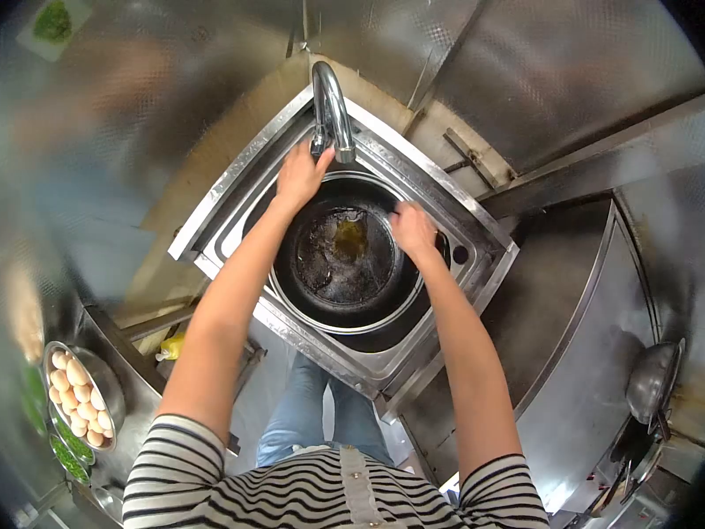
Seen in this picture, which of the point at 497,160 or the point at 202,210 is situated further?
the point at 497,160

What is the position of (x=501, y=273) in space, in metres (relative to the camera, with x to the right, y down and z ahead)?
(0.304, 0.017, 0.491)

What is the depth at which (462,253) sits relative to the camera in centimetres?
57.2

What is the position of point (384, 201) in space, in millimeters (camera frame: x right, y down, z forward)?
(78, -155, 648)

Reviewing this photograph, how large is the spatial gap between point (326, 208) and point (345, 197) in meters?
0.06

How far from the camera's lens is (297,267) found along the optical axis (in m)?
0.65

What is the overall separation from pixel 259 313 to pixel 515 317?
550 mm

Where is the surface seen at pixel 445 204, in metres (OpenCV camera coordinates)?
(0.203, -0.130, 0.557)

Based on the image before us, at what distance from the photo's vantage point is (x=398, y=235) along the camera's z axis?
0.45 m

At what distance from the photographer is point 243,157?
1.431 feet

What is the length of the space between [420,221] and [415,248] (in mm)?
51

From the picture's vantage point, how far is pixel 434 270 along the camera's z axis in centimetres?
38.9

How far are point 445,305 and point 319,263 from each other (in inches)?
14.50

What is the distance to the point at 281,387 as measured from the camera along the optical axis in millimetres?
1169

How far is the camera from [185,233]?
1.399ft

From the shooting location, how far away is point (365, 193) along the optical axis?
650 millimetres

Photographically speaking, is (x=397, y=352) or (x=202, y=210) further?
(x=397, y=352)

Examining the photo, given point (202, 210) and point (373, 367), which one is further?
point (373, 367)

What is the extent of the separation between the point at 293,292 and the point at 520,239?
61.7 centimetres

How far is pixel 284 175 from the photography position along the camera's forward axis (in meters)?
0.40

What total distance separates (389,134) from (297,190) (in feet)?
0.72
